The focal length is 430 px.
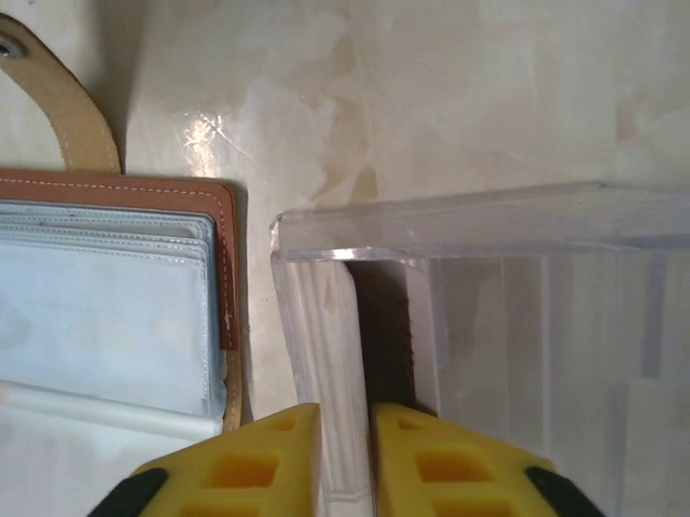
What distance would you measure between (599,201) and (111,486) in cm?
19.7

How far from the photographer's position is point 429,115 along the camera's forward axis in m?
0.12

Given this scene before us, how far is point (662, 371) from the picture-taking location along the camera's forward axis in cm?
12.2

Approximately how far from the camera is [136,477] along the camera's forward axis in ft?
0.20

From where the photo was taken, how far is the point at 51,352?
5.90 inches

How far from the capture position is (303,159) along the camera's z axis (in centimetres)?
12.8

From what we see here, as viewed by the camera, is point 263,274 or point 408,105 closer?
point 408,105

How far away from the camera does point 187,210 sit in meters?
0.14

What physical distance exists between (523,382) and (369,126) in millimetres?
91

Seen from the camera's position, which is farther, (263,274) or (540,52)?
(263,274)

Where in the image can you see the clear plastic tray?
(454, 221)

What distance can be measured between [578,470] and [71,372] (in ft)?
0.58

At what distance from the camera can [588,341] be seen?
12.4cm

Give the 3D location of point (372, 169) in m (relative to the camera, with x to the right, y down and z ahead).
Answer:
(0.008, -0.027, 0.124)

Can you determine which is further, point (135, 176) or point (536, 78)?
point (135, 176)

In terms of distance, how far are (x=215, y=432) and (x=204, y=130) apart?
0.337 feet

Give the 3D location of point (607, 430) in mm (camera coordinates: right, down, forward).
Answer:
(81, 52, 130)

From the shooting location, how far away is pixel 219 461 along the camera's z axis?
6.8 cm
